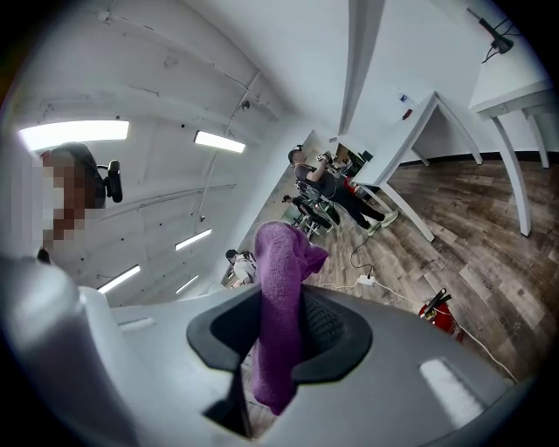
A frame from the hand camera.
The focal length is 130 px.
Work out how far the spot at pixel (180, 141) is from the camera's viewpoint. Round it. Depth: 6 feet.
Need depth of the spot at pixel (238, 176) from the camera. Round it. Somewhere near 13 feet.
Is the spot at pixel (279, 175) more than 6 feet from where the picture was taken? yes
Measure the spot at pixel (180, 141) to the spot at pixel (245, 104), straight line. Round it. Straight line: 4 feet.
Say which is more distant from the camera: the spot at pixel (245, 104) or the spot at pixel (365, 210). That would be the spot at pixel (245, 104).
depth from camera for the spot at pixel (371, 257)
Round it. Somewhere near 4 feet.
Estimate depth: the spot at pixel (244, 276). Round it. About 5 feet.
